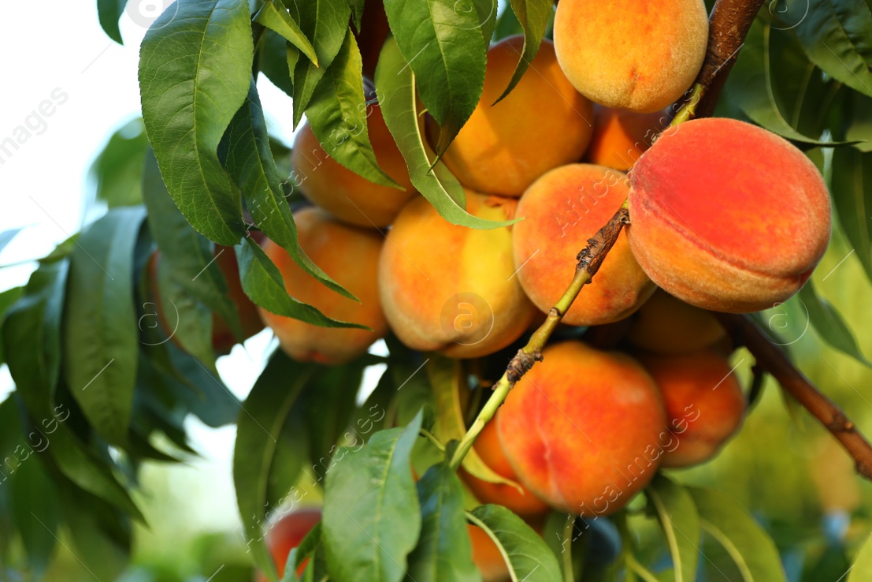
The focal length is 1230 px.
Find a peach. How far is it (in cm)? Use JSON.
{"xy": [727, 216], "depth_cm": 43.1}
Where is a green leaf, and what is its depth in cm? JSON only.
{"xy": [198, 102], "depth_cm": 43.8}
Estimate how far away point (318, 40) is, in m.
0.450
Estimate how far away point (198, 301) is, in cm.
57.0
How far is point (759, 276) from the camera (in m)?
0.427
